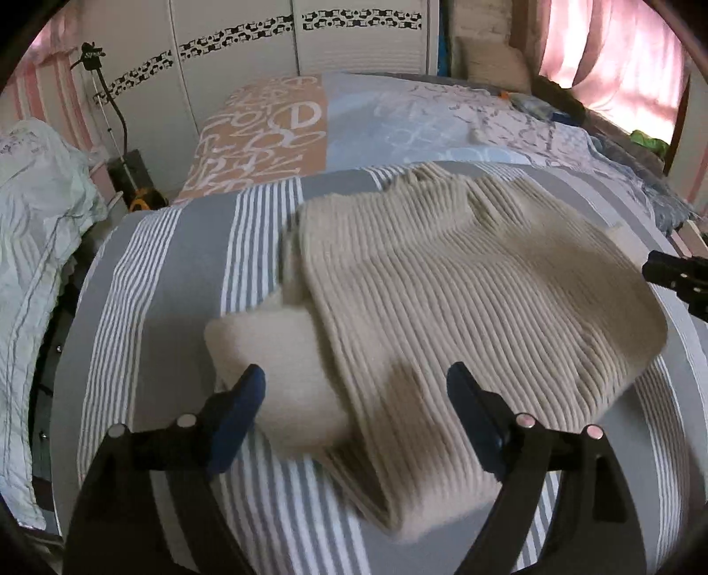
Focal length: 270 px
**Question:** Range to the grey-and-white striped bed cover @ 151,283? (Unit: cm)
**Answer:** 23.5 cm.

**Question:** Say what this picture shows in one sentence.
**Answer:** A robot or hand-held gripper is positioned over a beige knitted garment on a bed in a bedroom.

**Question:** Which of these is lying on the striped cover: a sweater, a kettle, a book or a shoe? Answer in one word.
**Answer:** Sweater

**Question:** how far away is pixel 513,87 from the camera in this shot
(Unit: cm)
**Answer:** 147.8 cm.

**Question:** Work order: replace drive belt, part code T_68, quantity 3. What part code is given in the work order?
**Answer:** T_68

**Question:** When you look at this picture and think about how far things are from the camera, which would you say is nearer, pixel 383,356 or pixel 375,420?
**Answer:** Pixel 375,420.

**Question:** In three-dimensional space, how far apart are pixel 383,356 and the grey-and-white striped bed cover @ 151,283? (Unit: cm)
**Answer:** 25.7 cm.

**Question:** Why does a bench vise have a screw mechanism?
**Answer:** Turning the screw moves the jaw and clamps the workpiece with a strong, steady force.

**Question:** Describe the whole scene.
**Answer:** A beige ribbed knit garment lies loosely spread on a bed with a grey and white striped cover, and black gripper fingers reach in from the bottom of the view. Behind it is more bedding with a lettered pattern, along with pale cabinet doors that have a black and white decorative band. Pink curtains hang at a bright window on the right, and some pale fabric is draped on the left.

